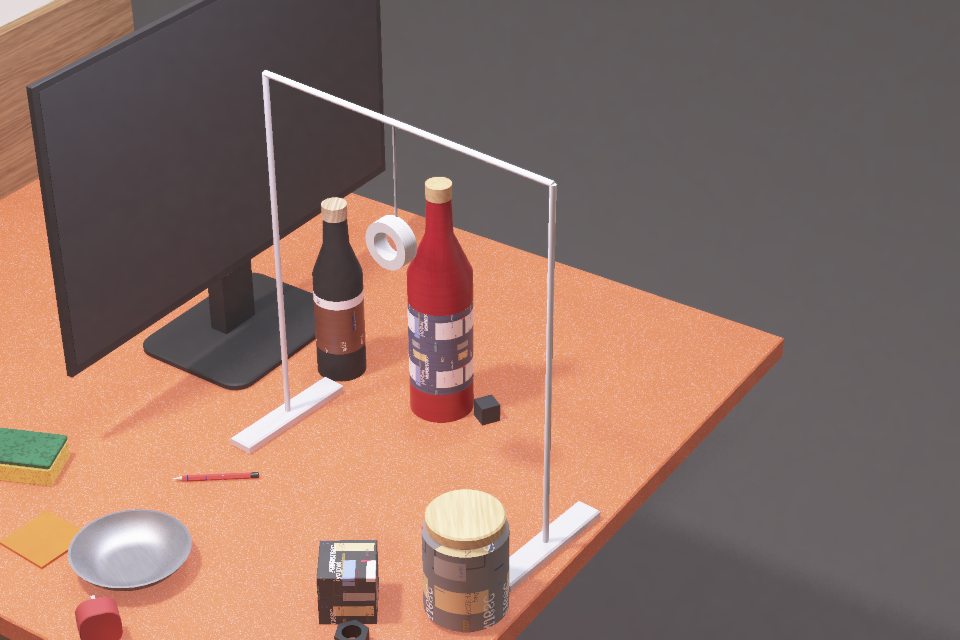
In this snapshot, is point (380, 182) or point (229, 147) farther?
point (380, 182)

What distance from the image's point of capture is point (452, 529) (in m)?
1.96

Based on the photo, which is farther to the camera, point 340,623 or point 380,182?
point 380,182

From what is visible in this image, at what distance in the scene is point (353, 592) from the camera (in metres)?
2.00

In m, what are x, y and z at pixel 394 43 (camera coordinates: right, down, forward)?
(-0.215, -0.695, 4.958)

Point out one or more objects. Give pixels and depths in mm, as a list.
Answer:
- bottle [440, 316]: 2238 mm
- box [347, 581]: 1994 mm

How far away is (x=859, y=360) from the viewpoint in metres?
3.77

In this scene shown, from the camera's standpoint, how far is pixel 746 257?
4.09m

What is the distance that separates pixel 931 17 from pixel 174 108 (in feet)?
10.75

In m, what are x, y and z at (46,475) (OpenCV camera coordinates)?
(-0.486, 0.174, 2.209)

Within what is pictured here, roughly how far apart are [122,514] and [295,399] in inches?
11.32

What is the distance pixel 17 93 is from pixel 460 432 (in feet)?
2.86

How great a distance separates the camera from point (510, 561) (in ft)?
6.86

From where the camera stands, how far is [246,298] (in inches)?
97.29

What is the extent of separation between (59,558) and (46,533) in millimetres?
43

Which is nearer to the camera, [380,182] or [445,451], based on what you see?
[445,451]

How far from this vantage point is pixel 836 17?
16.677 feet

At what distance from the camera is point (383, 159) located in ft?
8.58
